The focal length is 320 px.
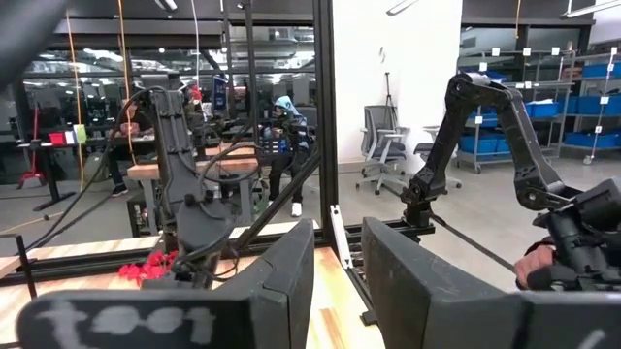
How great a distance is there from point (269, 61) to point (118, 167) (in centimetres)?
241.3

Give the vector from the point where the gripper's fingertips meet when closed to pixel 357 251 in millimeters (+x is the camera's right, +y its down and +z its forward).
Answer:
(100, 162, 656)

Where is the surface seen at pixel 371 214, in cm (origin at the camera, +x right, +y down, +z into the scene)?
(58.6, 37.3, 314.6)

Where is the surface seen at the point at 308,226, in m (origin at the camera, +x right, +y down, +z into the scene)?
(-0.001, 0.015, 0.097)

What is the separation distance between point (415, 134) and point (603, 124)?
3.234 meters

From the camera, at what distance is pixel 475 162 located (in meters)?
4.603

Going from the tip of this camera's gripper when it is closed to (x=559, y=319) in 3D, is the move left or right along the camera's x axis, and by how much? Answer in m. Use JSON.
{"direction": "right", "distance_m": 0.018}

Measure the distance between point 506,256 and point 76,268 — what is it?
2658mm

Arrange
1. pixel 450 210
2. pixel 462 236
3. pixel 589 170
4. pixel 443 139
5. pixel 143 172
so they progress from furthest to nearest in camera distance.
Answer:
pixel 589 170 → pixel 450 210 → pixel 462 236 → pixel 143 172 → pixel 443 139

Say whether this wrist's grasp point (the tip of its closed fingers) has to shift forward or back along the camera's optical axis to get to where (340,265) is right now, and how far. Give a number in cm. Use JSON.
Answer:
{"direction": "forward", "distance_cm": 57.7}

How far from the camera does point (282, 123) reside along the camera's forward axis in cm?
221.5

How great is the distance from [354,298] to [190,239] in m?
0.333

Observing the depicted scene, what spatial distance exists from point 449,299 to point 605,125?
660.3 centimetres

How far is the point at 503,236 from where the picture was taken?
2709 millimetres

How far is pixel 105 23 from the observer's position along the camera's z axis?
3.599 m

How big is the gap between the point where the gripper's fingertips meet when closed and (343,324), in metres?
0.452

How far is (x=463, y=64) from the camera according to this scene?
4700 millimetres

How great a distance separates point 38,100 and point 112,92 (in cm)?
82.3

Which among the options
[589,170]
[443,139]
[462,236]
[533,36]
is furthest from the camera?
[533,36]

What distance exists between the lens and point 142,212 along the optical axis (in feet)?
7.733

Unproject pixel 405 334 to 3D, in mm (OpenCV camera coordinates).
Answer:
(21, 35, 70)

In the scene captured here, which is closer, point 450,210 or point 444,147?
point 444,147

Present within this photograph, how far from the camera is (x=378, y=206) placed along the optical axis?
132.24 inches

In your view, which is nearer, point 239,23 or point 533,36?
point 239,23

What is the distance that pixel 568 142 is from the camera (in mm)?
5078

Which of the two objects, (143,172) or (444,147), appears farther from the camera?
(143,172)

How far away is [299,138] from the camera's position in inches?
83.74
